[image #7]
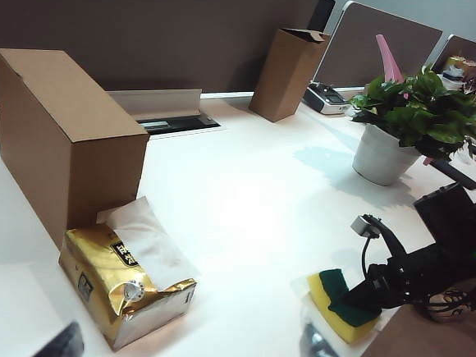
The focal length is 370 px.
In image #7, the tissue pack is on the left.
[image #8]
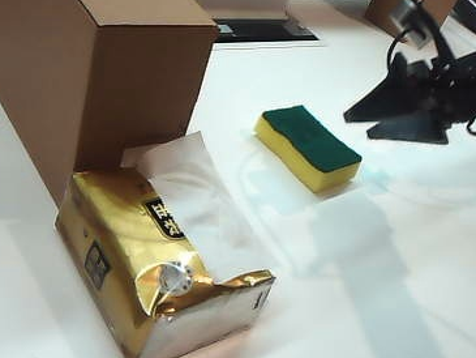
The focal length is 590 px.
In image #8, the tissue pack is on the left.
